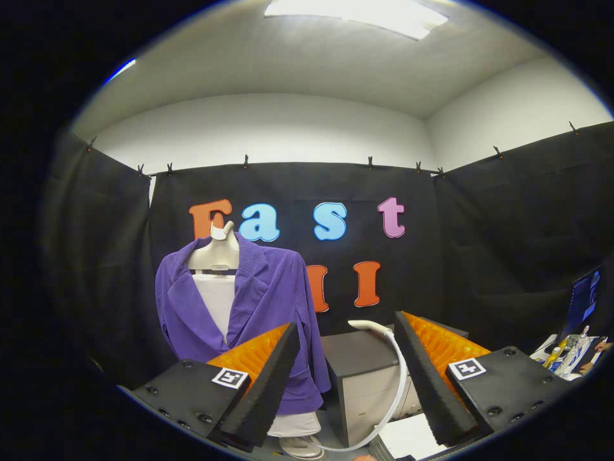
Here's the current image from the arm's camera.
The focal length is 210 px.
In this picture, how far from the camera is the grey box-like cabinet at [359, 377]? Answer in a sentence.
From where the picture was taken, the grey box-like cabinet at [359, 377] is about 0.454 meters away.
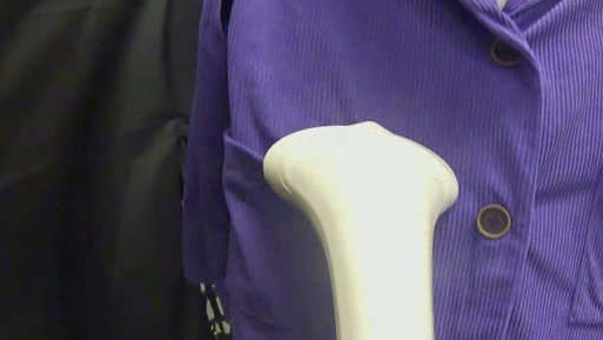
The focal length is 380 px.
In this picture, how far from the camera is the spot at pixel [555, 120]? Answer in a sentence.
From where the picture was taken, the spot at pixel [555, 120] is about 0.225 meters away.
